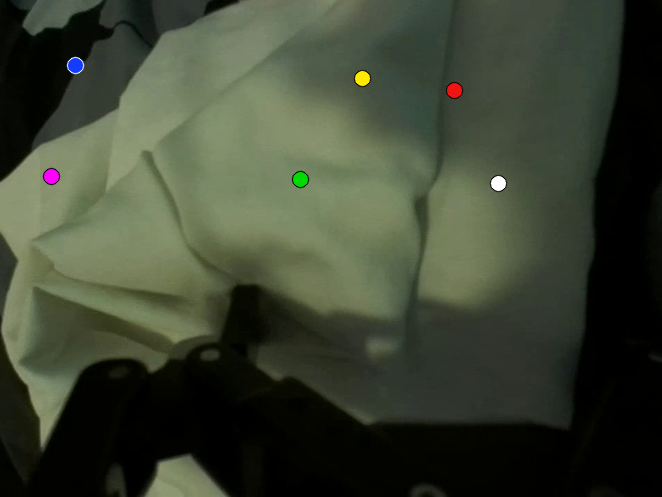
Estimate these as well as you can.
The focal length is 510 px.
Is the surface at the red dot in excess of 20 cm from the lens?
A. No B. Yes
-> A.
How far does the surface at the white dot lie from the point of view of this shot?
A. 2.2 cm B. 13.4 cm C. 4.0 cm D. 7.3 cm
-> B.
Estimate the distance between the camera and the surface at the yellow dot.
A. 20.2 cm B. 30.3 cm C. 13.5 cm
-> C.
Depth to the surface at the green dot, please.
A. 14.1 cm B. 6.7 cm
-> A.
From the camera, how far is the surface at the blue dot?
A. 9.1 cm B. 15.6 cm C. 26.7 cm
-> C.
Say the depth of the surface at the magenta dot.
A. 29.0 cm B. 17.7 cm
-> B.
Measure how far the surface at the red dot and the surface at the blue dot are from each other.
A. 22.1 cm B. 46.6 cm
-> A.
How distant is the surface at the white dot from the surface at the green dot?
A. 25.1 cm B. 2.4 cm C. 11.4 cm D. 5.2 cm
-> D.
